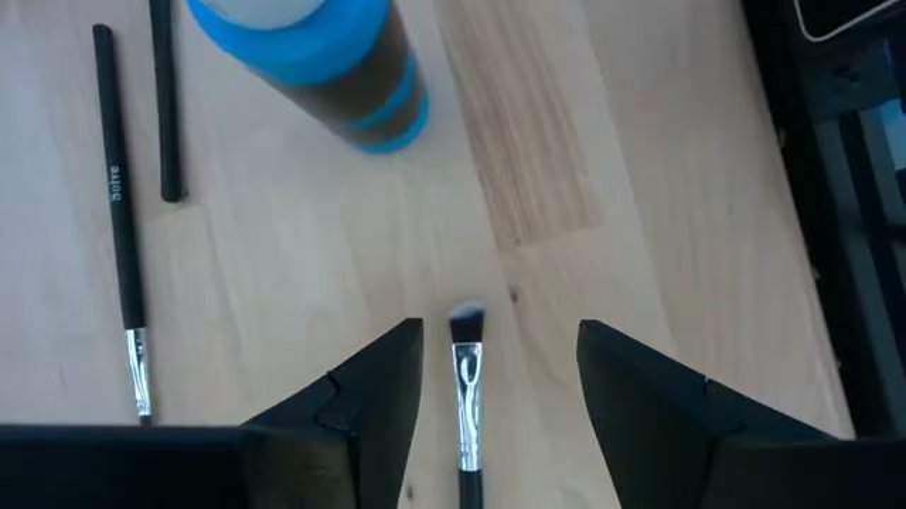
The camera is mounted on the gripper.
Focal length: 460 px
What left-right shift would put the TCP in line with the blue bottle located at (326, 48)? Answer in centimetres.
Maybe 3 cm left.

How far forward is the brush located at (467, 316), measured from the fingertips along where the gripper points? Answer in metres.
Roughly 0.04 m ahead of the tips.

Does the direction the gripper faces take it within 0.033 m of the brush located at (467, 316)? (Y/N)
Y

